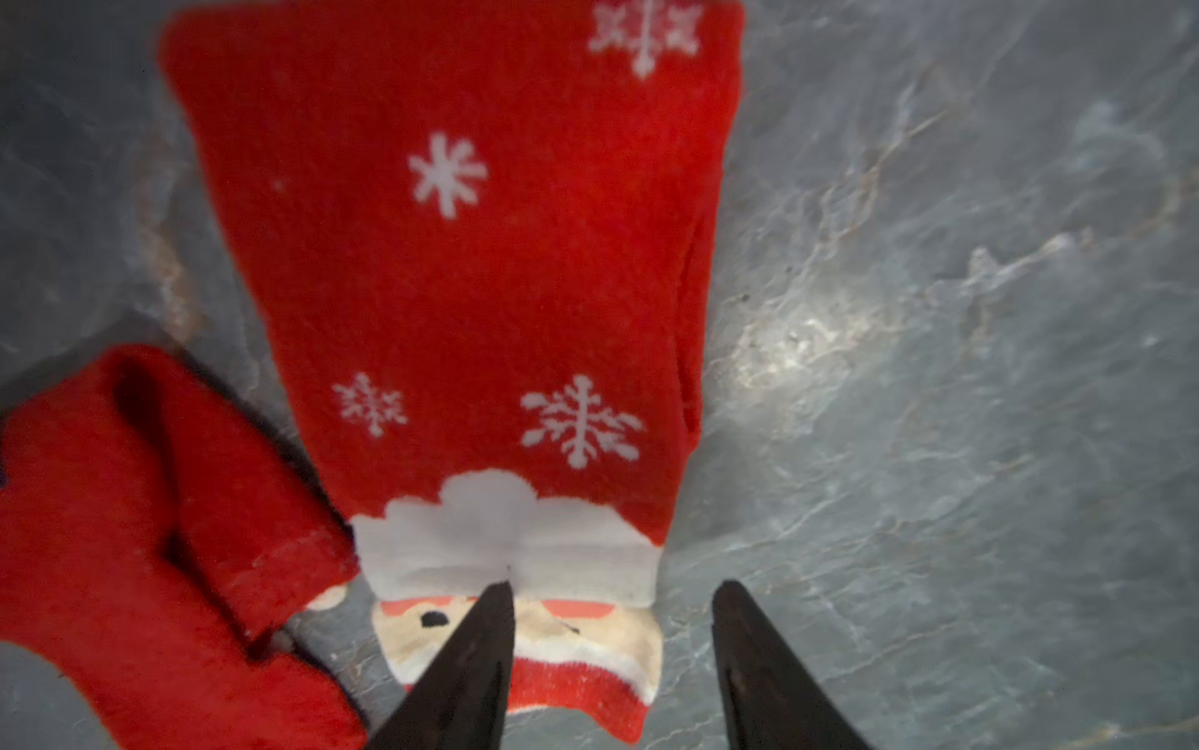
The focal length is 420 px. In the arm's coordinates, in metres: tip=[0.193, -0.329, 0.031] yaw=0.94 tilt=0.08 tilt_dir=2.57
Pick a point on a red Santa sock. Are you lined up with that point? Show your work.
Red Santa sock: pixel (168, 540)
Going straight down, the gripper lands at: (605, 589)
Gap right in the picture ≈ -0.102 m
Gap up in the picture ≈ 0.011 m
Picture right, in the arm's axes = (cos(yaw), sin(yaw)) = (cos(0.94), sin(0.94)) = (0.590, 0.808)
Picture up, in the arm's axes = (-sin(yaw), cos(yaw)) = (-0.808, 0.590)
Move = gap right × picture right + gap up × picture up = -0.102 × (0.590, 0.808) + 0.011 × (-0.808, 0.590) = (-0.069, -0.076) m
New position = tip + move = (0.193, -0.329) + (-0.069, -0.076) = (0.124, -0.405) m
Length of the move = √((-0.069)² + (-0.076)²) = 0.103 m
Lined up (within 0.02 m)? 0.103 ≥ 0.02, so no
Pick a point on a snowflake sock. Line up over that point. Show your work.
Snowflake sock: pixel (464, 185)
Going straight down, the gripper lands at: (605, 589)
Gap right in the picture ≈ -0.022 m
Gap up in the picture ≈ 0.083 m
Picture right, in the arm's axes = (cos(yaw), sin(yaw)) = (cos(0.94), sin(0.94)) = (0.590, 0.808)
Picture up, in the arm's axes = (-sin(yaw), cos(yaw)) = (-0.808, 0.590)
Move = gap right × picture right + gap up × picture up = -0.022 × (0.590, 0.808) + 0.083 × (-0.808, 0.590) = (-0.080, 0.031) m
New position = tip + move = (0.193, -0.329) + (-0.080, 0.031) = (0.113, -0.298) m
Length of the move = √((-0.080)² + 0.031²) = 0.086 m
Already lined up (within 0.02 m)? 0.086 ≥ 0.02, so no
